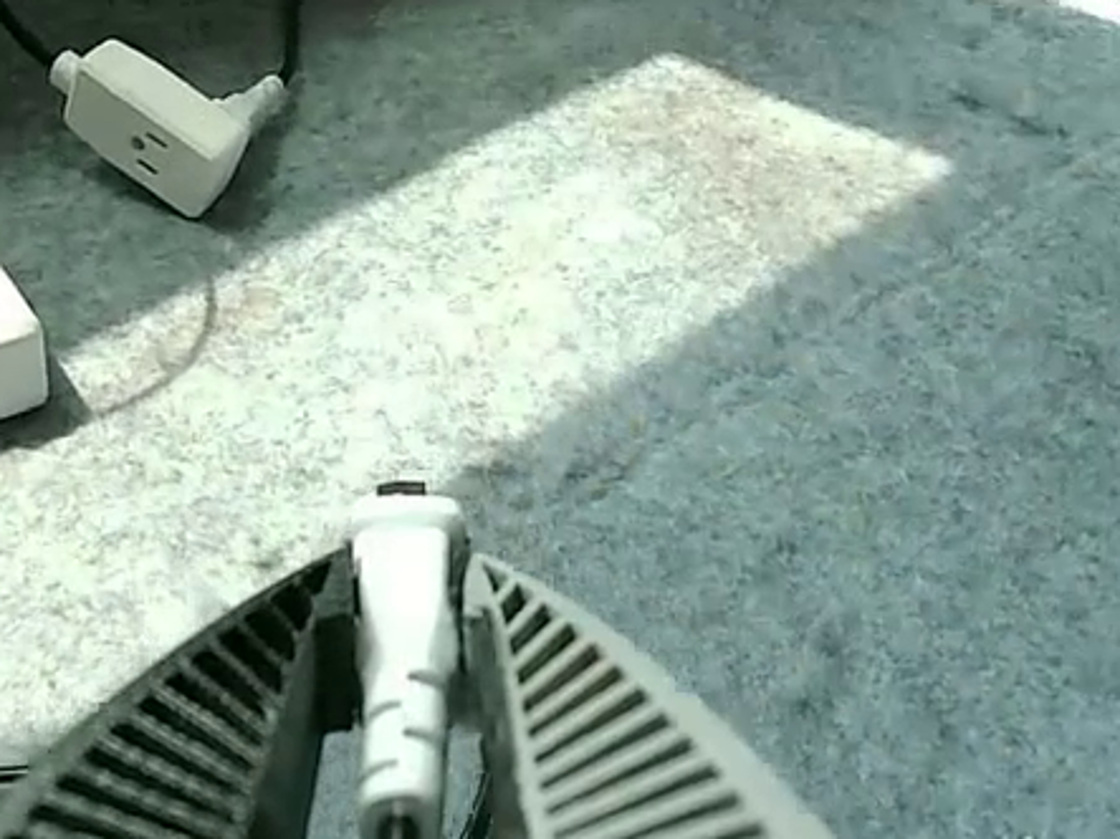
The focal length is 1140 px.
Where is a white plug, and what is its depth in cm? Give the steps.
Pixel: (175, 137)
Edge pixels: (89, 51), (240, 152)
Size in pixels = √((240 - 89)² + (152 - 51)²) = 182 px
Physical size ≈ 5.2 cm
Distance = focal length · physical size / size in pixels = 1140 · 5.2 / 182 = 32.6 cm
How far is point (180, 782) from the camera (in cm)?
9.3
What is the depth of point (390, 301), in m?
0.334
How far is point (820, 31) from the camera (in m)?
0.443
